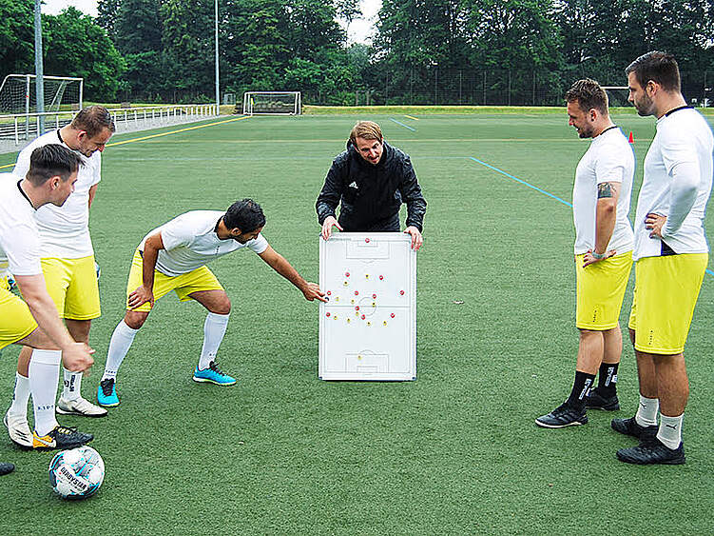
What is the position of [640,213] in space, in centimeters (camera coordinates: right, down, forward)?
(142, -27, 435)

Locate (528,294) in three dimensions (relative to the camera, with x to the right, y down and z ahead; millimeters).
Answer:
(1611, 250, 8131)

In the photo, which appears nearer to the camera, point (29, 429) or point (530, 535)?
point (530, 535)

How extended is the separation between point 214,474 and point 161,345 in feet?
7.96

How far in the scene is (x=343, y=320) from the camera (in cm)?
583

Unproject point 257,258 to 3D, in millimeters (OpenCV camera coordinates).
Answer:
(-1137, -109, 9767)

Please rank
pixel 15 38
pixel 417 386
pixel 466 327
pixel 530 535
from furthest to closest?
1. pixel 15 38
2. pixel 466 327
3. pixel 417 386
4. pixel 530 535

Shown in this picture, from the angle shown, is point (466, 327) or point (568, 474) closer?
point (568, 474)

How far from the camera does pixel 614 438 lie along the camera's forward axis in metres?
4.85

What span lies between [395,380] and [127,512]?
7.72 feet

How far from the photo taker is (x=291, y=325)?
23.5 ft

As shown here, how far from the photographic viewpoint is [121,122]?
40269 mm

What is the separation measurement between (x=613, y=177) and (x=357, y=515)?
2.26m

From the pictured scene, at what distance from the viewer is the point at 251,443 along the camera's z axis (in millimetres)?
4711

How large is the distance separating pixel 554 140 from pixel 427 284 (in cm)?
2317

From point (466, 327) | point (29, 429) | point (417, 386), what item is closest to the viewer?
point (29, 429)

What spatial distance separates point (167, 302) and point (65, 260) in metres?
2.97

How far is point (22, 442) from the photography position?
15.0 ft

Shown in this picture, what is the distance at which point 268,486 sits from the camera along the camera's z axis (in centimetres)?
418

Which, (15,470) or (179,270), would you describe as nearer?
(15,470)

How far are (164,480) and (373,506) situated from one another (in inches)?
41.5

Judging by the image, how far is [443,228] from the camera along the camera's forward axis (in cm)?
1184

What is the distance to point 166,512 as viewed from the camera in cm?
389
